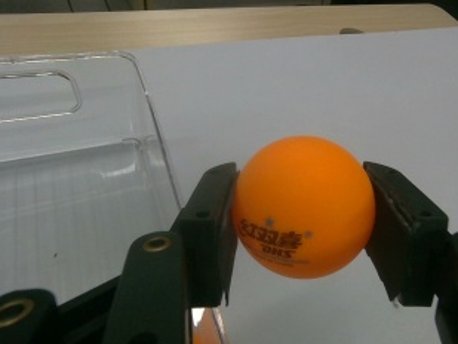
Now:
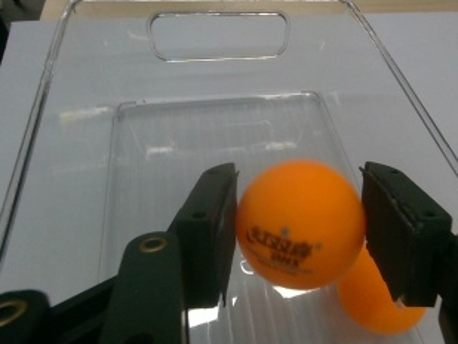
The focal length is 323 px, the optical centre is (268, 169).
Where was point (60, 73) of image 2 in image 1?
out of view
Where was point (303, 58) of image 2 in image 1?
[132, 99]
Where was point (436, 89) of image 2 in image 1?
[269, 121]
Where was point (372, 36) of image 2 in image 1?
[148, 98]
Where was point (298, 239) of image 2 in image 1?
moved
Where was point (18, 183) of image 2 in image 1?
out of view
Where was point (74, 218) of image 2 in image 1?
out of view
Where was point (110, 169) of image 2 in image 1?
out of view
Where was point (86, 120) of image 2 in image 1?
out of view
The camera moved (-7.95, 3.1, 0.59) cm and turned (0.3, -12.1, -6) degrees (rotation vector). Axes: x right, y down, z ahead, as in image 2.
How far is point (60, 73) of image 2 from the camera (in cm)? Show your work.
Match in image 1: out of view, so can't triangulate
Depth ≈ 14.5 cm
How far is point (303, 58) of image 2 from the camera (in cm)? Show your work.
Match in image 1: (132, 99)
Lens distortion: small
With the camera's turn undone = (132, 99) rotated by (-0.3, 12.1, 6) degrees = (214, 95)
Disparity in x = 214 − 303 = -89 px
Pixels from centre = 214 − 268 = -54 px
Depth = (focal length × move right − pixels from centre × move ahead) ÷ disparity = (323 × (-7.95) − (-54) × 0.59) ÷ (-89) = (-2567.85 − (-31.86)) ÷ (-89) = -2535.99 ÷ (-89) = 28.5 cm
